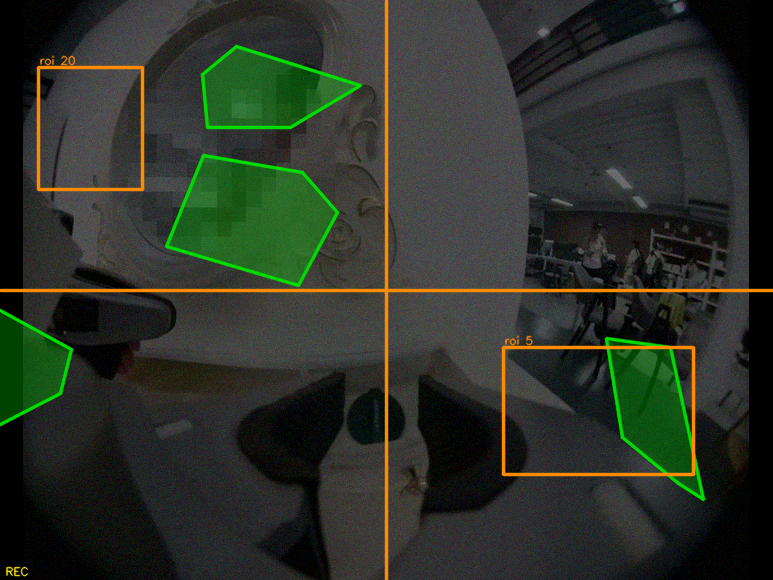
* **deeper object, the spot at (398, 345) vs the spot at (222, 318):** spot at (222, 318)
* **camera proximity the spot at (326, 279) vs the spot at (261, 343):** spot at (261, 343)
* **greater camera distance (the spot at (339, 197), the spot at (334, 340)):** spot at (339, 197)
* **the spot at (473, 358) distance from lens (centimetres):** 17.3
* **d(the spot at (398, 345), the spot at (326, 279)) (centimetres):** 14.4
